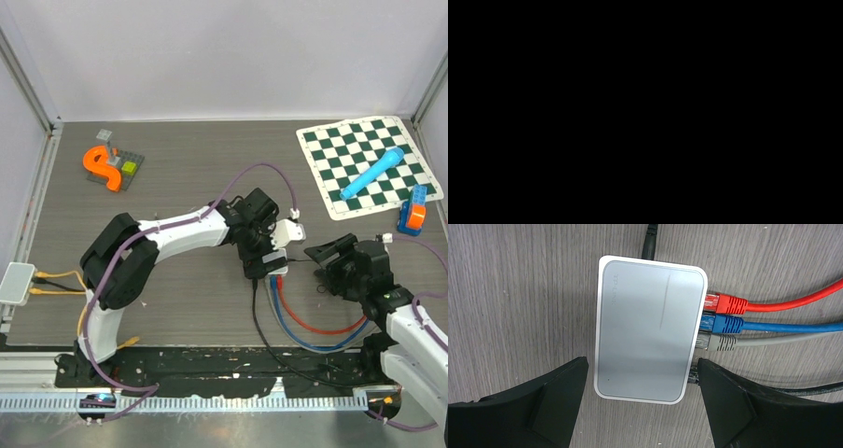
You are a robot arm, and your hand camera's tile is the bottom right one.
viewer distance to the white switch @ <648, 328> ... 0.136 m
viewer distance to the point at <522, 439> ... 0.071 m
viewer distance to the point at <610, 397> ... 0.154 m
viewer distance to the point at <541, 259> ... 0.142 m
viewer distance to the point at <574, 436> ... 0.196 m
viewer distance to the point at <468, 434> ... 0.053 m
